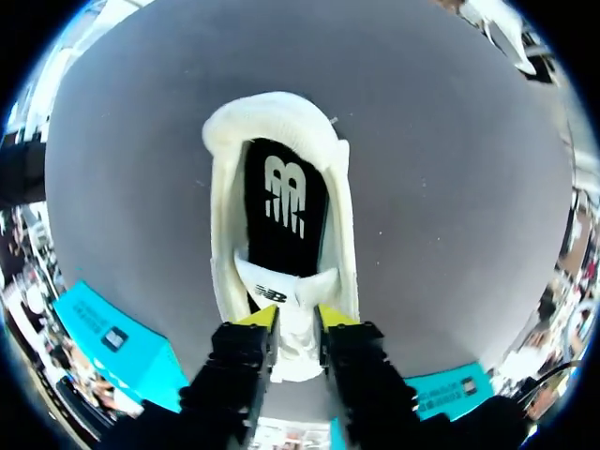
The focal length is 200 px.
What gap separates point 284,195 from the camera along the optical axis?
0.140 m

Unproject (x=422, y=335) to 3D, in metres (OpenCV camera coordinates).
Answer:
(0.192, 0.164, 0.232)

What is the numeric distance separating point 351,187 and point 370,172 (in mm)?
24

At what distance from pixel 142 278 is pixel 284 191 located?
0.274 m

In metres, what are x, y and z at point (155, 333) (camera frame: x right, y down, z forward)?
(-0.281, 0.204, 0.274)

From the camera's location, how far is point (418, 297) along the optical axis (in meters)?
0.209

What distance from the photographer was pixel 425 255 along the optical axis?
191mm

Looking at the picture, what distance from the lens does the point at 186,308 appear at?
240 millimetres

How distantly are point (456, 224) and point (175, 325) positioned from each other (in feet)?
1.413

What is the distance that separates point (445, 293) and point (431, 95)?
0.247 meters

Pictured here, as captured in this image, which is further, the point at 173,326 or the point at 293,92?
the point at 173,326

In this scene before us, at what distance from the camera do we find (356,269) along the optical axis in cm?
20.0

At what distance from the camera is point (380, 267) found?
0.650 feet

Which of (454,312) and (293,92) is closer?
(293,92)

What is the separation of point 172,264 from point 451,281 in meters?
0.368

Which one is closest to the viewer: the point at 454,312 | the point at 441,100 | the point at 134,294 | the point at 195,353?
the point at 441,100

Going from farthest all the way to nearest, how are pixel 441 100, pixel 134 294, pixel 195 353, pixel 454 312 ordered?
1. pixel 195 353
2. pixel 134 294
3. pixel 454 312
4. pixel 441 100

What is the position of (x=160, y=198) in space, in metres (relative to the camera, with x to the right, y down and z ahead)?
(-0.160, -0.036, 0.189)

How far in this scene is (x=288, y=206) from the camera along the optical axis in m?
0.141

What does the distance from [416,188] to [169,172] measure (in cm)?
26.1

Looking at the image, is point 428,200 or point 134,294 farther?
point 134,294

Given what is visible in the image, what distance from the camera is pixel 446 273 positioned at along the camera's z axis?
19.6 centimetres

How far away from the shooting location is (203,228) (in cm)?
19.7
